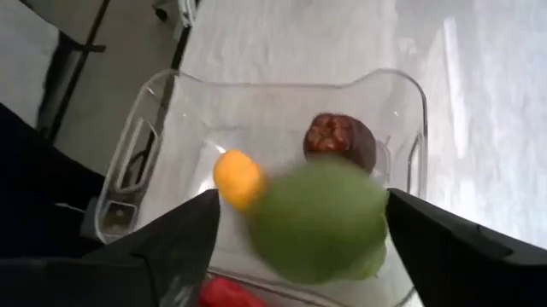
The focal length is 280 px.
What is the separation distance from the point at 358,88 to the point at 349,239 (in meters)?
0.281

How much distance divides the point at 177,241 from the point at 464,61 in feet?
1.233

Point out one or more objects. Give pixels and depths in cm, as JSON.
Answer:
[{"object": "dark red fruit", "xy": [341, 138], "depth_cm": 24.6}, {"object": "round green fruit", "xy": [318, 223], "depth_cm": 10.8}]

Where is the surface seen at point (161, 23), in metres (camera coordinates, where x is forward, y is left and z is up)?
(2.093, 0.871, 1.015)

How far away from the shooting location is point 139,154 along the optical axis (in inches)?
15.47

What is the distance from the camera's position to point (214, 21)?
1.531ft

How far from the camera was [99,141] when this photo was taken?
5.934ft

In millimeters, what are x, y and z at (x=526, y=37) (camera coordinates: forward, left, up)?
(313, -282, 137)

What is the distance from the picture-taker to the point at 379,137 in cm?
31.9

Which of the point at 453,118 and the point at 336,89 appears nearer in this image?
the point at 453,118

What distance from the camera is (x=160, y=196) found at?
374 millimetres

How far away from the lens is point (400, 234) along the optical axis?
0.311 ft

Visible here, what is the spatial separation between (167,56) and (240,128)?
1.847 meters

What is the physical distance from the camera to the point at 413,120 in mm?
315

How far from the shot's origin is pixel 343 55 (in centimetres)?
37.2

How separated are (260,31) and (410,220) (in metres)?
0.409

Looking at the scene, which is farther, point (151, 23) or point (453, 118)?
point (151, 23)
